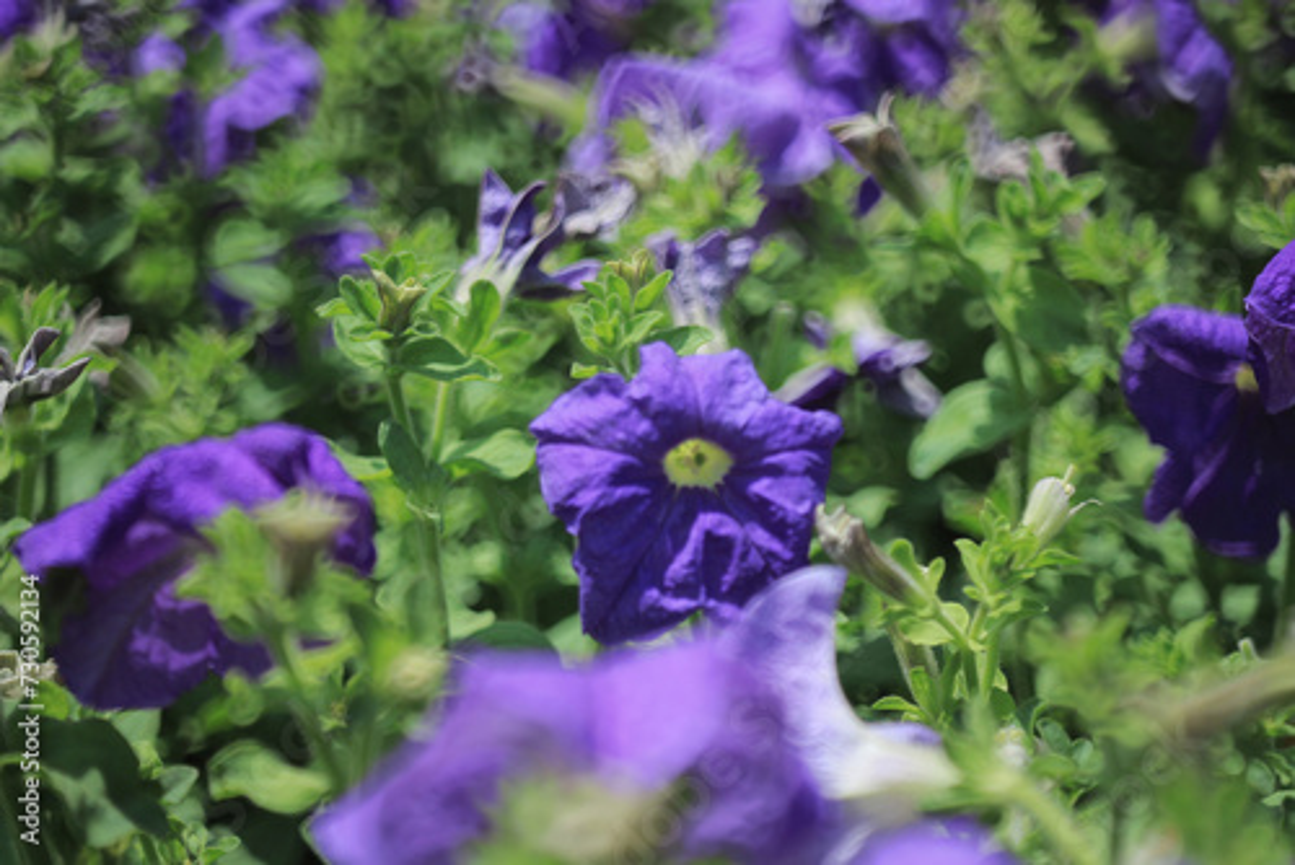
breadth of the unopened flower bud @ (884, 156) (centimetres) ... 1.1
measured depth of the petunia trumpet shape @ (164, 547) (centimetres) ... 41.6
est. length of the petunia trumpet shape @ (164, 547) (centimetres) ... 7.1
